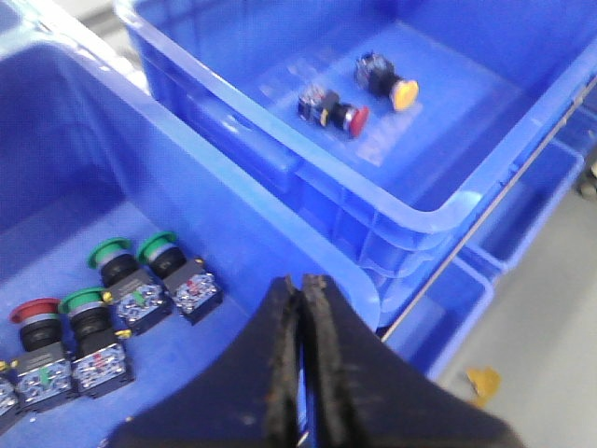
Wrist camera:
Prompt: camera to pixel <241, 75> longer than camera to pixel <135, 411>?
Response: Yep.

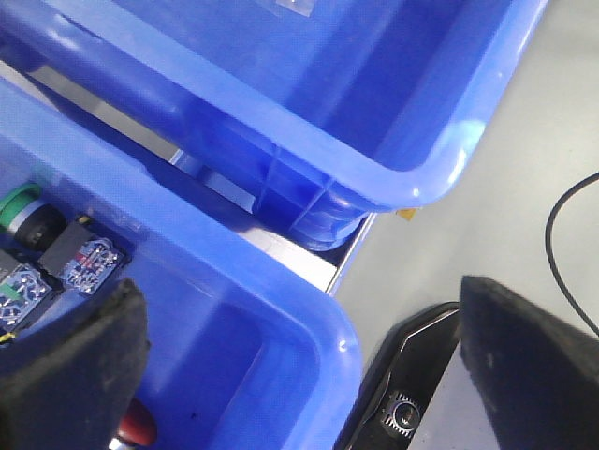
Prompt: camera to pixel <3, 327> longer than camera to pixel <83, 422>?
Response: Yep.

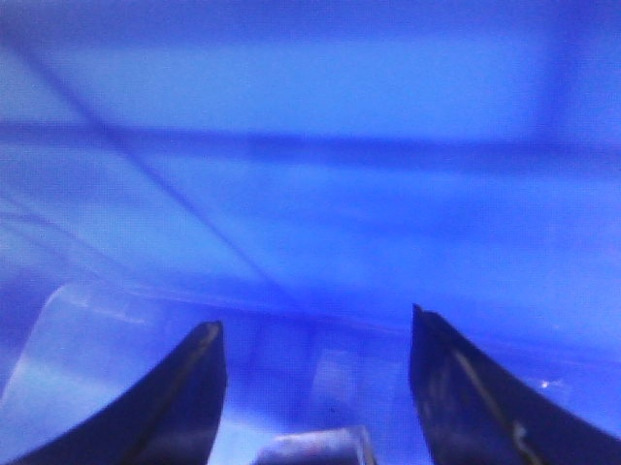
Prompt: camera to pixel <121, 416> longer than camera to pixel <271, 428>?
Response: Nope.

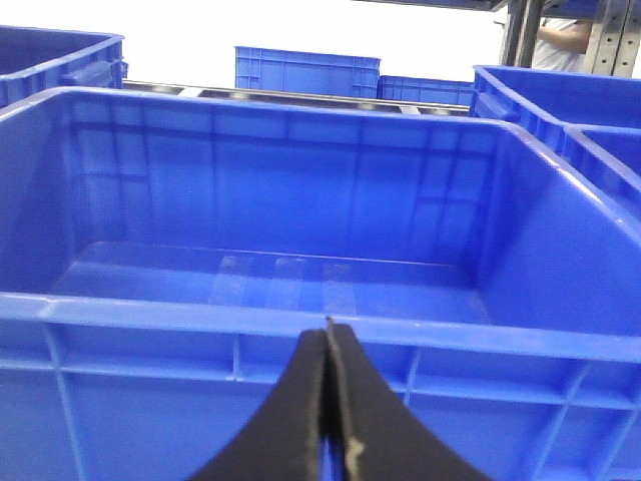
Prompt: camera to pixel <109, 413> longer than camera to pixel <432, 219>?
Response: Nope.

